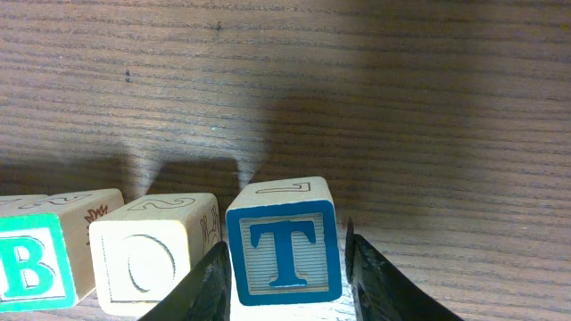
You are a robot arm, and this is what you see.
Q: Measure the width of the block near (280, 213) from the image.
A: about 1.2 inches
